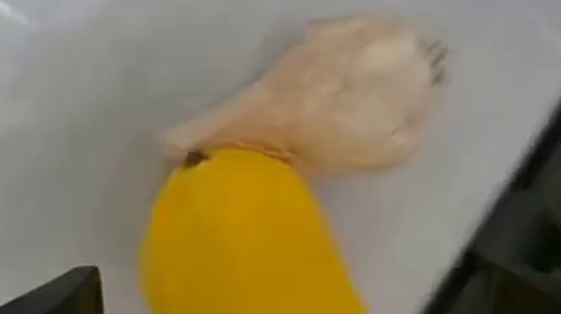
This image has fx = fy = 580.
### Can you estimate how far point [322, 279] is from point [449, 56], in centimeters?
9

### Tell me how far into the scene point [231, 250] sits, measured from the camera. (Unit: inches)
5

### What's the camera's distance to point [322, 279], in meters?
0.14

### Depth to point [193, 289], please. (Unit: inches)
5

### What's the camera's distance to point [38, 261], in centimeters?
16

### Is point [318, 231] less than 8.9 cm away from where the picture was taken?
Nope.

